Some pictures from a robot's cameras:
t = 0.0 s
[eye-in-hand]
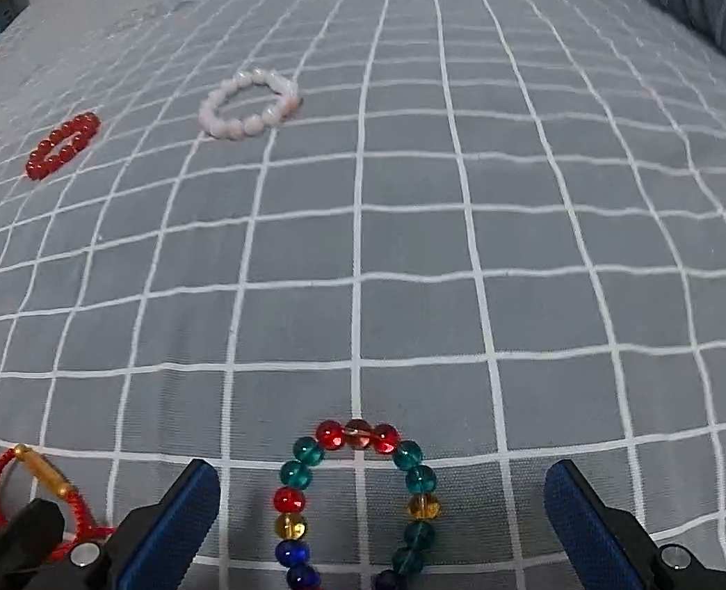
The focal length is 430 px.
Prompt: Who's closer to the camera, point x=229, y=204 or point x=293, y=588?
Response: point x=293, y=588

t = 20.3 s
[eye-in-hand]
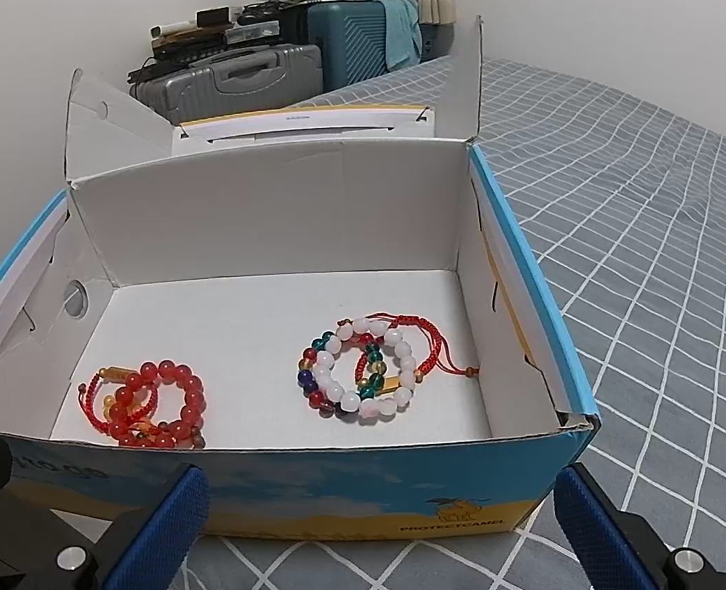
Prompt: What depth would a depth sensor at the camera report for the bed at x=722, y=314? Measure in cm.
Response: 33.6 cm

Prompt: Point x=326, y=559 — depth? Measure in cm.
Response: 19.0 cm

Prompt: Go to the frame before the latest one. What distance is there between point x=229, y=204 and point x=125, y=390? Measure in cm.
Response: 10.1 cm

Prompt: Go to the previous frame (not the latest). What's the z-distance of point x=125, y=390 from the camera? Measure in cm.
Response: 15.8 cm

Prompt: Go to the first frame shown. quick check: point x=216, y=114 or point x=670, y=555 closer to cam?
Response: point x=670, y=555

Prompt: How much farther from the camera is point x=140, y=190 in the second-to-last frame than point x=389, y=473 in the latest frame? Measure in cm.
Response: 8.5 cm

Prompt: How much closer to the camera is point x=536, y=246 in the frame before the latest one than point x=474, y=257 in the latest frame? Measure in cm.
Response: 11.7 cm

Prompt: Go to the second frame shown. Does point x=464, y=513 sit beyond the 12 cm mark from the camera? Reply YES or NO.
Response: YES

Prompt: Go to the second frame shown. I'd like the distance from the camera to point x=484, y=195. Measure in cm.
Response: 25.3 cm

